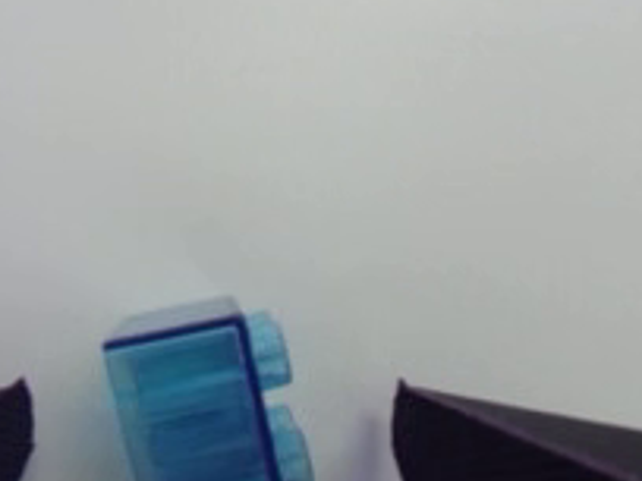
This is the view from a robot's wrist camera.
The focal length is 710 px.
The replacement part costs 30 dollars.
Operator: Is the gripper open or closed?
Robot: It is open
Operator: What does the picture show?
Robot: A translucent blue toy brick sits on a plain pale surface between dark gripper fingers at the photo's edges.
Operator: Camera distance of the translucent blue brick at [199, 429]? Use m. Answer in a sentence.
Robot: That's 0.097 m.
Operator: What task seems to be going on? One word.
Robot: Grasping
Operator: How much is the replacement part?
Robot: The replacement part costs 30 dollars.
